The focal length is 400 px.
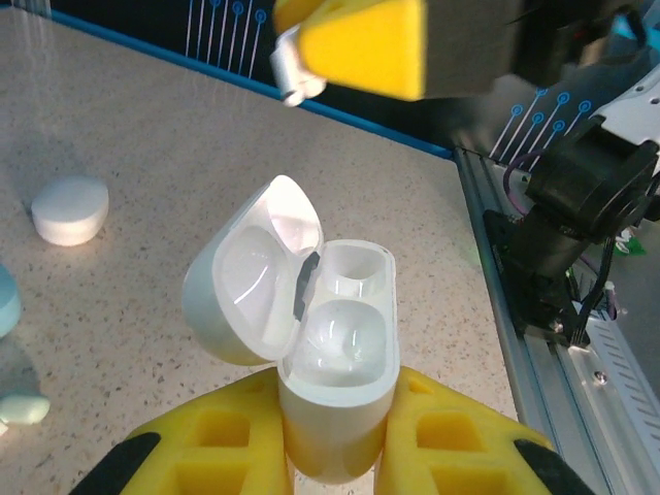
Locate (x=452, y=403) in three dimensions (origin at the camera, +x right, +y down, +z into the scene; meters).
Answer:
(0.021, 0.027, 0.070)

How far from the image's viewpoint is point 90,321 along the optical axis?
0.237 metres

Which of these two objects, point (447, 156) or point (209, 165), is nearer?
point (209, 165)

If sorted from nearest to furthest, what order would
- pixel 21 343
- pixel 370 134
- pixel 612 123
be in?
1. pixel 21 343
2. pixel 612 123
3. pixel 370 134

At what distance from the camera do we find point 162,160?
0.392 m

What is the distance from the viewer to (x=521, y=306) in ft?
1.182

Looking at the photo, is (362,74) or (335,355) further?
(362,74)

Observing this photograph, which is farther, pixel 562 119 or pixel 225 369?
pixel 562 119

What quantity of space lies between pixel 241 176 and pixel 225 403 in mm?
361

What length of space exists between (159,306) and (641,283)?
0.545 meters

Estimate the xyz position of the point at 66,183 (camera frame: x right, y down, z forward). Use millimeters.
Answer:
(-189, -46, 285)

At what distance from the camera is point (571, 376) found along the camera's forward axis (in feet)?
1.053

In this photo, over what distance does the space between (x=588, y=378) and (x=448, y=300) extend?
0.414ft

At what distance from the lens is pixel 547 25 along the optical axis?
0.133 meters

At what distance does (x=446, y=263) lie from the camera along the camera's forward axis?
0.396 m

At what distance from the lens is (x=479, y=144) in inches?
26.54

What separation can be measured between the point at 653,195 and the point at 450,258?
464 millimetres

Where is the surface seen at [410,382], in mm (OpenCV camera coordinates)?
(16, 27, 79)

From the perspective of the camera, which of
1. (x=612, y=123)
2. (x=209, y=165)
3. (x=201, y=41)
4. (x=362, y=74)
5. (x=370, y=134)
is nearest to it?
(x=362, y=74)

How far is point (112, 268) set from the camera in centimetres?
27.2

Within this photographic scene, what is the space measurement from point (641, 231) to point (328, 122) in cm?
52.0

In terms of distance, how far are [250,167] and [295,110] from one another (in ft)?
0.676

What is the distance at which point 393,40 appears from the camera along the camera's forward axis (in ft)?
0.371
